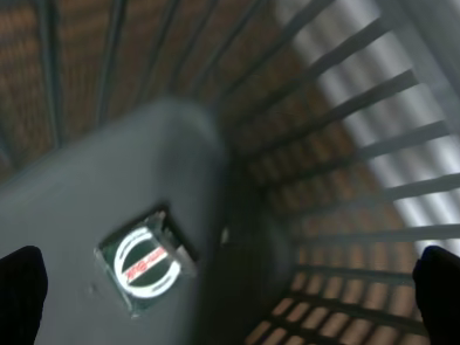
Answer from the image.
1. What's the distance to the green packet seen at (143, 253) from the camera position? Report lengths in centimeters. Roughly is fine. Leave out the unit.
34
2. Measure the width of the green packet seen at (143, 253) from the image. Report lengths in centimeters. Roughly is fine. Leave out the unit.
7
